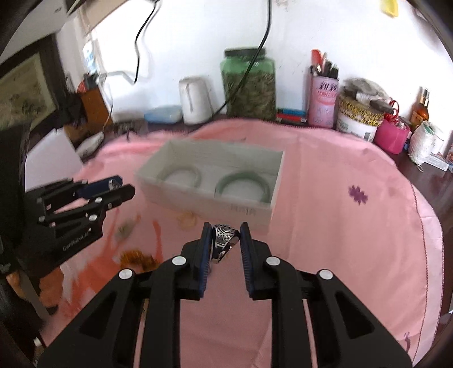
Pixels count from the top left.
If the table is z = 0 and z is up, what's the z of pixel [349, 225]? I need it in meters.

0.000 m.

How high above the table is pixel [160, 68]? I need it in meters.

0.149 m.

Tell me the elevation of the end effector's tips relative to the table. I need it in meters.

0.056 m.

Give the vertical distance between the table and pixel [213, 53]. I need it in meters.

0.156 m.

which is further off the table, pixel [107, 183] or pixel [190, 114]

Pixel [107, 183].

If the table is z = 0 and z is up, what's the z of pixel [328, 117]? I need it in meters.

0.028 m.

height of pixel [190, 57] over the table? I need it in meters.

0.158 m.

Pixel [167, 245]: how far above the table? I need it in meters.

0.000 m.

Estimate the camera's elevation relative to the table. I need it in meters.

0.174 m.

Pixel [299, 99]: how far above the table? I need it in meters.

0.036 m.

